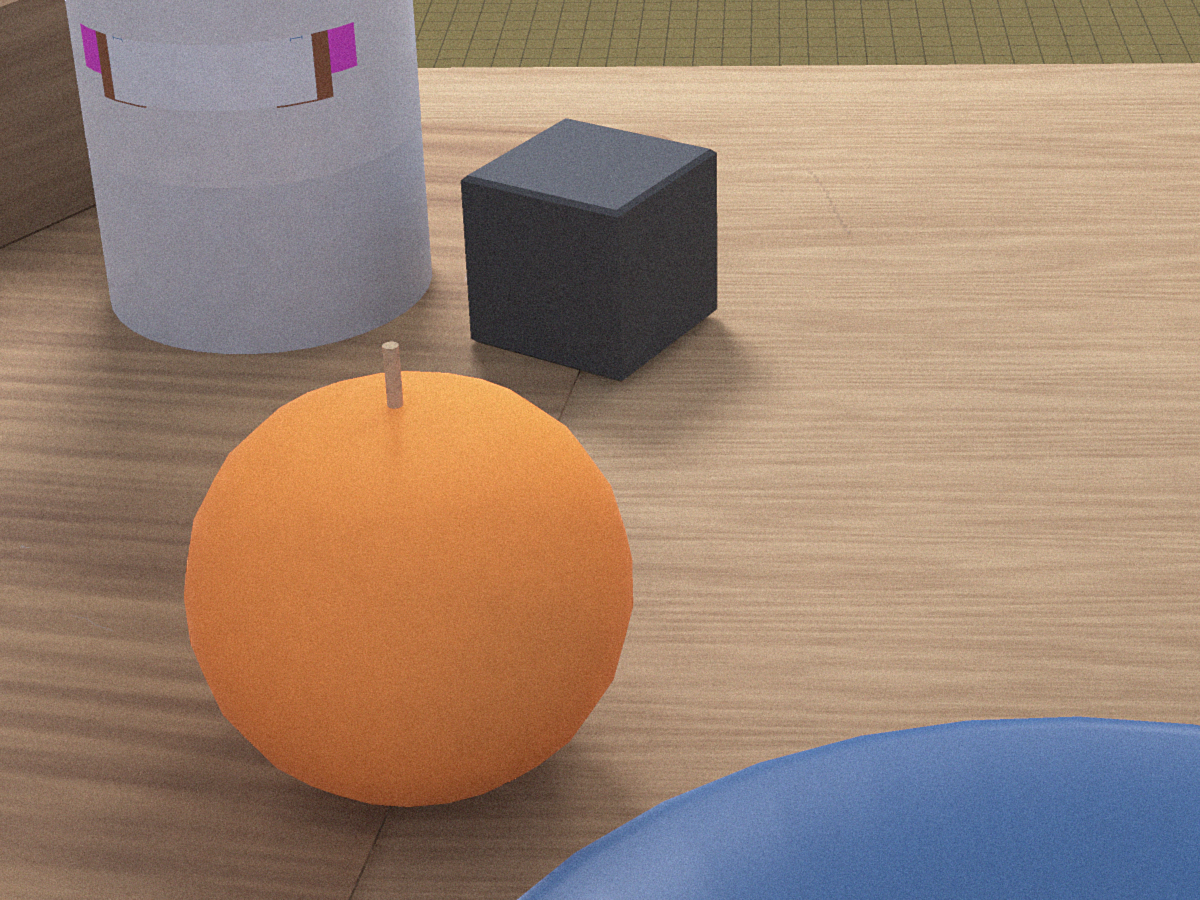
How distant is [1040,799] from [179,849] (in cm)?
13.4

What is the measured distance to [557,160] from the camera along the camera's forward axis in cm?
49.8

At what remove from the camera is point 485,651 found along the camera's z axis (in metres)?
0.33

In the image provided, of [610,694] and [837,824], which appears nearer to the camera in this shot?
[837,824]

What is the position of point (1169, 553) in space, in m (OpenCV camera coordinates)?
(0.107, 0.019, 0.429)

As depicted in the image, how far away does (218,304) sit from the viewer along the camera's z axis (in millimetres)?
505

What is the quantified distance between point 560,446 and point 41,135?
0.26m

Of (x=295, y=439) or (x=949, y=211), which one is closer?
(x=295, y=439)

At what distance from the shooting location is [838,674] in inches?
15.68

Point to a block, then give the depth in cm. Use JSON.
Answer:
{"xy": [591, 246], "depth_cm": 48.0}

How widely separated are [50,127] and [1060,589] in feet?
0.93

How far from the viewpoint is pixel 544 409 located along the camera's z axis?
48.4cm

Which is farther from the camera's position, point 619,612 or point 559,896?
point 619,612

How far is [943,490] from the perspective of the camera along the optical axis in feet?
1.48

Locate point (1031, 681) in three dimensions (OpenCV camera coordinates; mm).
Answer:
(74, 40, 395)

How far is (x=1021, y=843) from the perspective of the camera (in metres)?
0.34

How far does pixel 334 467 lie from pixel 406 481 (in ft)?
0.04

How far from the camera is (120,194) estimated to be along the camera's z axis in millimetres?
503
